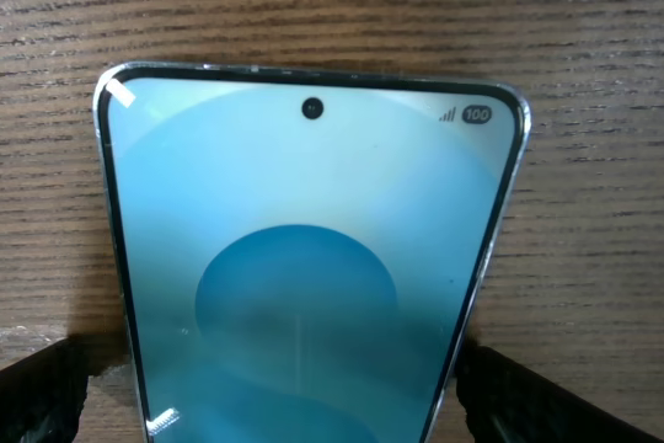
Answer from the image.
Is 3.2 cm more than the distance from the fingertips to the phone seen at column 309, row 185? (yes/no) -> No.
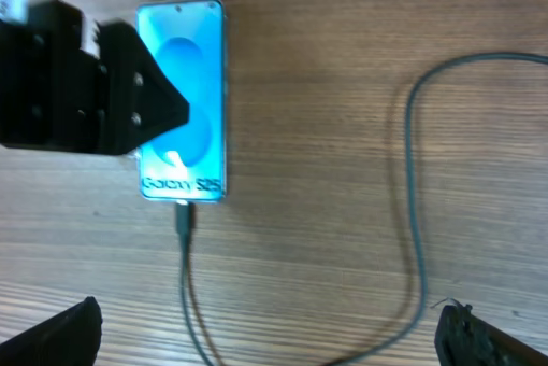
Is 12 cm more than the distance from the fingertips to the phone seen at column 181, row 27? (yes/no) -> No.
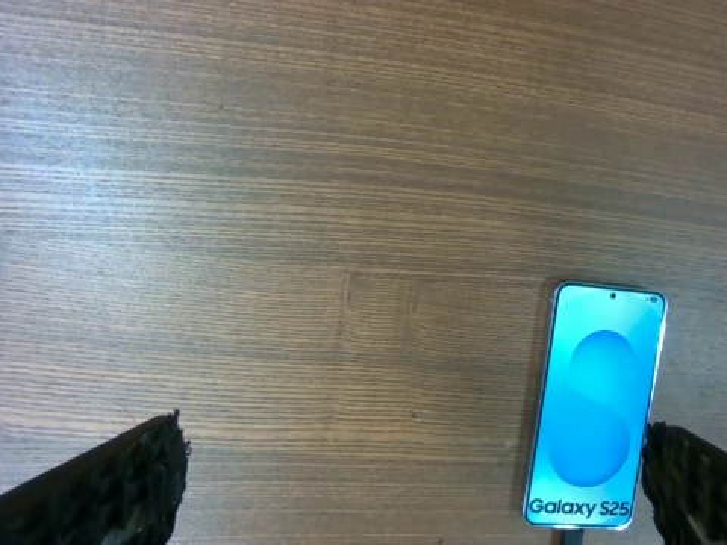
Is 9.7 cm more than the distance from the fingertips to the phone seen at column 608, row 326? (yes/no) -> No.
